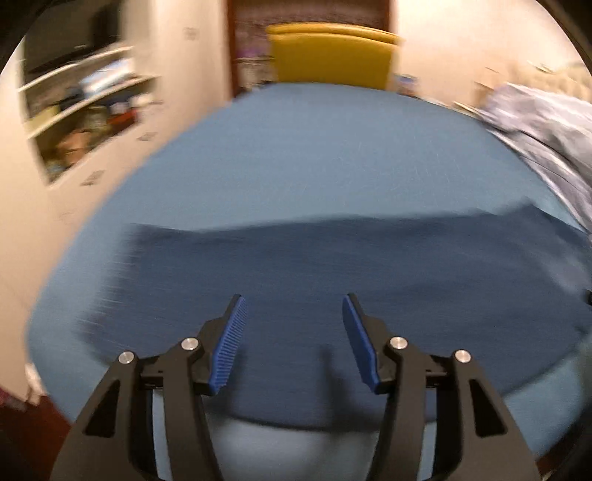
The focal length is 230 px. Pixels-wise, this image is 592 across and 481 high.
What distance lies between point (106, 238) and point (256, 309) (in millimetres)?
269

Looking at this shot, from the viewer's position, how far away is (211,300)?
195 mm

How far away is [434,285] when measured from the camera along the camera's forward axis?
0.639 feet

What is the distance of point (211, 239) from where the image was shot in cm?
25.2

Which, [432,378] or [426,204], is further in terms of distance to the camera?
[426,204]

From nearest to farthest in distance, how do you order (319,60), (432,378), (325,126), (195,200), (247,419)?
(432,378), (247,419), (195,200), (325,126), (319,60)

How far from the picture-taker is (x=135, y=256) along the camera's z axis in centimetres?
23.5

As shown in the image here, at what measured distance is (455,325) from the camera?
163 mm

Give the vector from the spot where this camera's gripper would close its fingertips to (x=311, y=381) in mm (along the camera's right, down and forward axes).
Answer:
(11, 61, 12)

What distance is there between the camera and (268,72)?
231.6cm

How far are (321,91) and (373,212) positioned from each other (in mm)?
999

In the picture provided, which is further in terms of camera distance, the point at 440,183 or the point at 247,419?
the point at 440,183

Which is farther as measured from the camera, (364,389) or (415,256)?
(415,256)

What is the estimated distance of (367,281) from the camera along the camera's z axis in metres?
0.202

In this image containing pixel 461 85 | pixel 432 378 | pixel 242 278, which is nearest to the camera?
pixel 432 378

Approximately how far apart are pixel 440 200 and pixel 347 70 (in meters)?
1.324

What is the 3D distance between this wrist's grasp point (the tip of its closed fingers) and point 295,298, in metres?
0.062

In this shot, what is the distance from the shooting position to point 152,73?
100.0 centimetres

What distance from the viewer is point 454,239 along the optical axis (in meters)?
0.239

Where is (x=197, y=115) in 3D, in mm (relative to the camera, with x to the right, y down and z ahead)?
(-847, -1117, 1621)

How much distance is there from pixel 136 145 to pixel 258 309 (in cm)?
149.6

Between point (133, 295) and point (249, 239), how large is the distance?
14.6 cm

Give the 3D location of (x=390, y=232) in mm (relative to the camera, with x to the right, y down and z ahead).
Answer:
(105, -14, 244)

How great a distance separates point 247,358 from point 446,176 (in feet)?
1.580

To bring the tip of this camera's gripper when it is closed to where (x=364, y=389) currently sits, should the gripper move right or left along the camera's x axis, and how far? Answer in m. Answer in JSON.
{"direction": "right", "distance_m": 0.049}

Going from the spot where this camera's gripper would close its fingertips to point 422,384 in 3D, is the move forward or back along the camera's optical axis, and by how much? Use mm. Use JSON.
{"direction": "back", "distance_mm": 77}

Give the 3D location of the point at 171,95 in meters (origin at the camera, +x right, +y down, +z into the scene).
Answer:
(-0.927, -1.121, 1.258)
